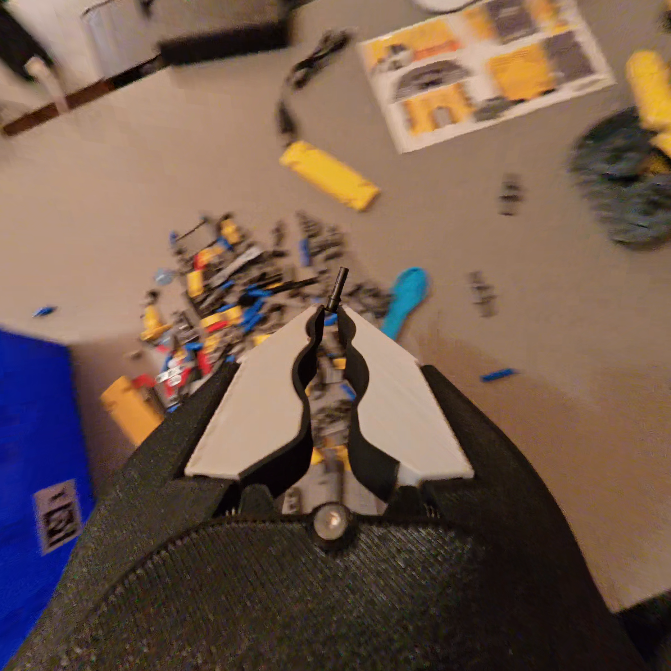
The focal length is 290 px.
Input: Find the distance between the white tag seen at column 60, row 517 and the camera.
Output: 20.5 cm.
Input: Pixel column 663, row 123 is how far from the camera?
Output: 15.9 cm.
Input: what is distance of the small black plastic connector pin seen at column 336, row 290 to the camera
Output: 14.9 cm.
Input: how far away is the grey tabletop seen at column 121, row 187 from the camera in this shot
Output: 28.1 cm.
